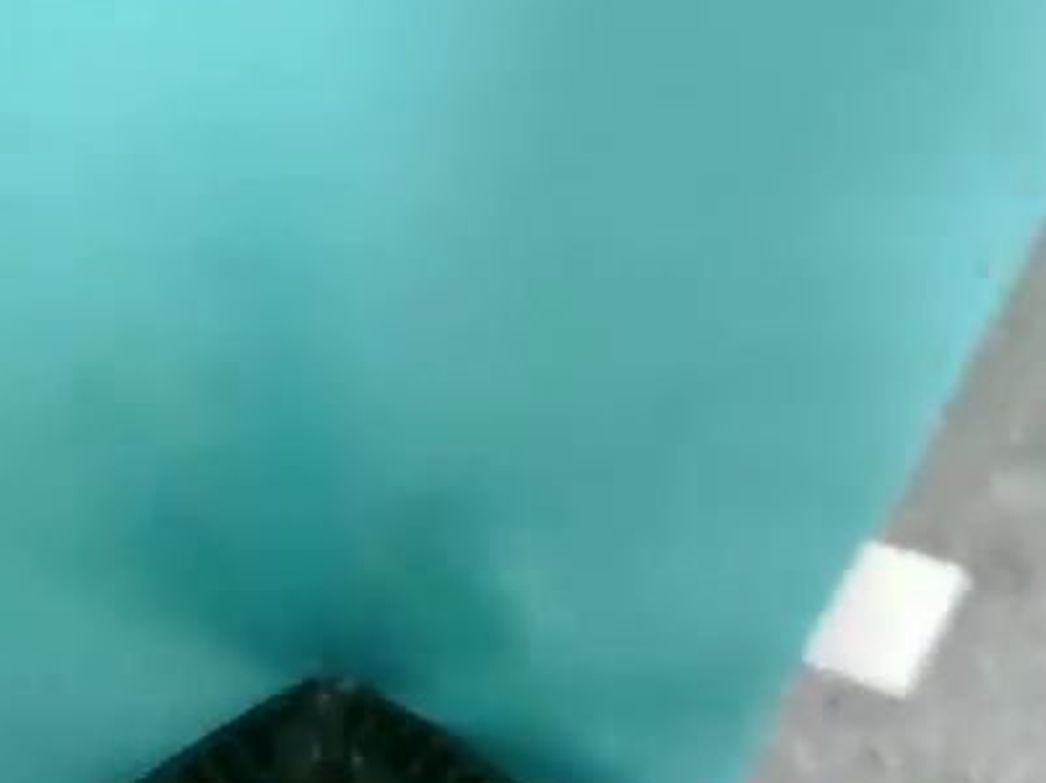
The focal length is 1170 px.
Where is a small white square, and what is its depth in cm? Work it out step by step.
Pixel: (888, 615)
Edges: (852, 682), (921, 554)
Size in pixels = √((921 − 852)² + (682 − 554)²) = 145 px
Real size ≈ 2.0 cm
Depth = focal length × real size ÷ size in pixels = 1170 × 2.0 ÷ 145 = 16.1 cm
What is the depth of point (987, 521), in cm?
16.3
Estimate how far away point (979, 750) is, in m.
0.171
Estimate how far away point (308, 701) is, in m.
0.125
